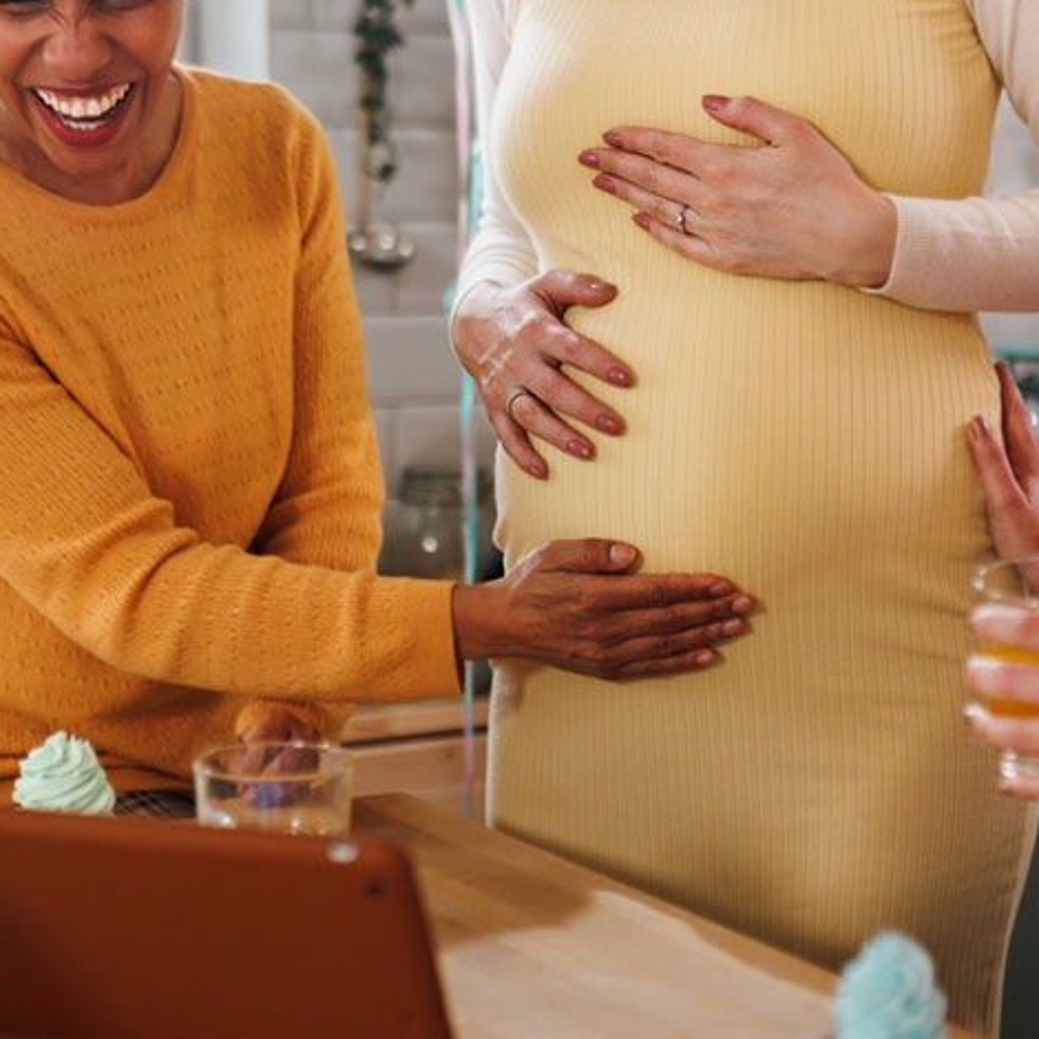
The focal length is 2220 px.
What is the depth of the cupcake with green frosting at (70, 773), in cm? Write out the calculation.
Edges: (10, 795), (117, 795)
True span: about 6.2 cm
Apparent span = 117 - 10 = 107 px
Depth = focal length * true span / apparent span = 2220 * 6.2 / 107 = 128.6 cm
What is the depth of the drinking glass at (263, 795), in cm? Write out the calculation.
Edges: (193, 779), (351, 789)
True span: about 9.0 cm
Apparent span = sqrt((351 - 193)^2 + (789 - 779)^2) = 158 px
Depth = focal length * true span / apparent span = 2220 * 9.0 / 158 = 126.5 cm
